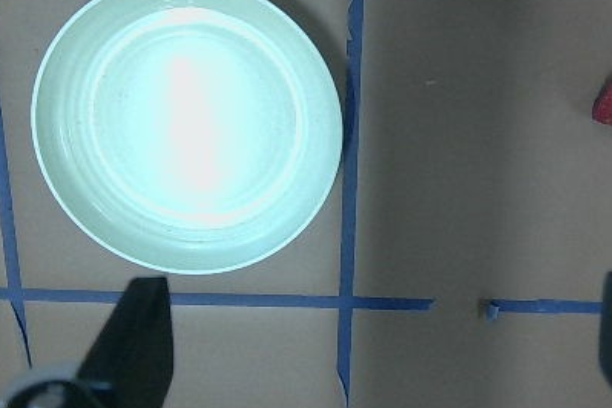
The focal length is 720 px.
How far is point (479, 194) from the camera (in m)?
0.49
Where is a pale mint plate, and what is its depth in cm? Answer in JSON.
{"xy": [186, 109], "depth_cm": 46.8}
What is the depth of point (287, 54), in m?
0.45
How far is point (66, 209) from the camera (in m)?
0.47
